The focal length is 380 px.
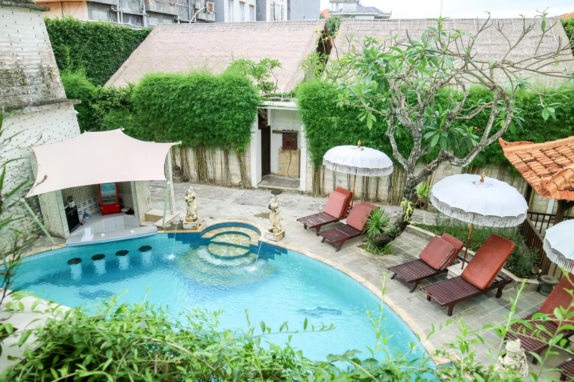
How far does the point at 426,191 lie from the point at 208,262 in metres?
6.79

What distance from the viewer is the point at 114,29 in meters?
18.8

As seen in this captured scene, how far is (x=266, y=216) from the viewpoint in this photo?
13000 millimetres

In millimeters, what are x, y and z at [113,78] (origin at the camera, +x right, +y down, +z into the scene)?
(-8429, -5464, 18438)

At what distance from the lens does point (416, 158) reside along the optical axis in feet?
31.1

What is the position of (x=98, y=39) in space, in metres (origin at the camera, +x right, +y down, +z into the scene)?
(-8.96, -7.23, 18.05)

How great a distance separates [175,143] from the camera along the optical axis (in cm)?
1188

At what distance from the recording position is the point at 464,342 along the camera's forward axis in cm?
248

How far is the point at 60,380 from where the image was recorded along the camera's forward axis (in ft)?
9.29

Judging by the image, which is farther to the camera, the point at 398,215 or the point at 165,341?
the point at 398,215

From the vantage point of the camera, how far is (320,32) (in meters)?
17.5

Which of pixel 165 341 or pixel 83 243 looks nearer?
pixel 165 341

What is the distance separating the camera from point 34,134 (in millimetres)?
10961

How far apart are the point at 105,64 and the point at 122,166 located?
34.7 feet

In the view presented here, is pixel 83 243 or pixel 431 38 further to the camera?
pixel 83 243

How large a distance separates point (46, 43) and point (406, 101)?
11.4 meters

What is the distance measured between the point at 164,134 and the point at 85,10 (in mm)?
11836

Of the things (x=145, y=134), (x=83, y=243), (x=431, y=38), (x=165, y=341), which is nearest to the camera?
(x=165, y=341)

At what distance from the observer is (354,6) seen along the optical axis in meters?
58.3

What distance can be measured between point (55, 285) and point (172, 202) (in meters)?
4.22

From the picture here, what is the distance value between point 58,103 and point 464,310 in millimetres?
12518

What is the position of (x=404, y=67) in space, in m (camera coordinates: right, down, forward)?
(2.92, -3.05, 9.38)

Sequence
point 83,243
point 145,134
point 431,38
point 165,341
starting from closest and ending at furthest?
point 165,341 < point 431,38 < point 83,243 < point 145,134
